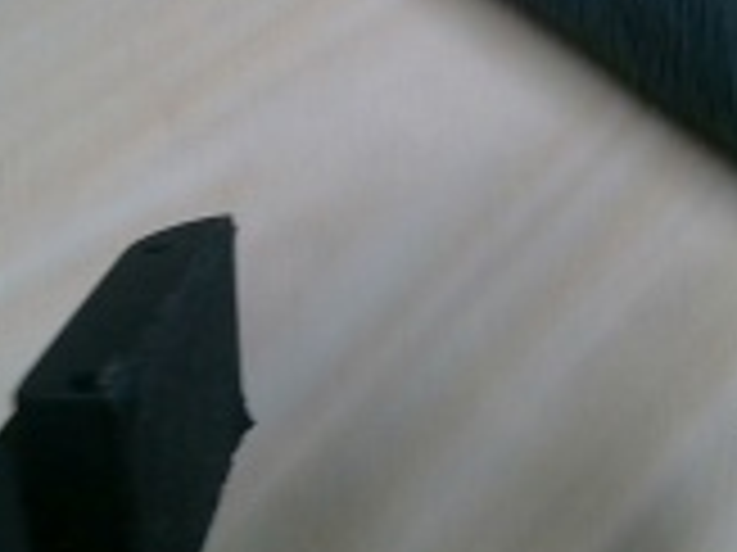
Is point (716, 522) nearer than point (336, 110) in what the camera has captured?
Yes

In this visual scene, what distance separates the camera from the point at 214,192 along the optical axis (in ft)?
0.46

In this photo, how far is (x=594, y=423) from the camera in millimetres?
126

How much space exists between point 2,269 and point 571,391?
0.257ft

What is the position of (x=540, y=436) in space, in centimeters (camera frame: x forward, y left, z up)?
(12.5, -2.2, -2.0)

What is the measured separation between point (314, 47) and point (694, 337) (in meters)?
0.07

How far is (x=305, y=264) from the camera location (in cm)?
13.6

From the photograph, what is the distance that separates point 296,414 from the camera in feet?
0.42

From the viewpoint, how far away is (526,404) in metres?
0.13

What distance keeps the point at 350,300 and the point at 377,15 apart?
2.00 inches

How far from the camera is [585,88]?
5.90 inches

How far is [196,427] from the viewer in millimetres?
86

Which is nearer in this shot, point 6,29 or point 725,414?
point 725,414

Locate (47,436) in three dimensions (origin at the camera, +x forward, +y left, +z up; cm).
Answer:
(6.9, 2.2, -1.1)

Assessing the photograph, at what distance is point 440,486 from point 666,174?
0.06 metres

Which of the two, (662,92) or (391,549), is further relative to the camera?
(662,92)

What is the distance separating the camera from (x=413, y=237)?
0.14 meters

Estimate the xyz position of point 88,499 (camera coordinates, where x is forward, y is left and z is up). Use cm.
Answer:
(7.0, 1.9, -1.6)

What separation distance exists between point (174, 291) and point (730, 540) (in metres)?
0.08

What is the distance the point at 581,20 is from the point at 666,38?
0.01 metres

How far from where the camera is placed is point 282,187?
5.59 inches
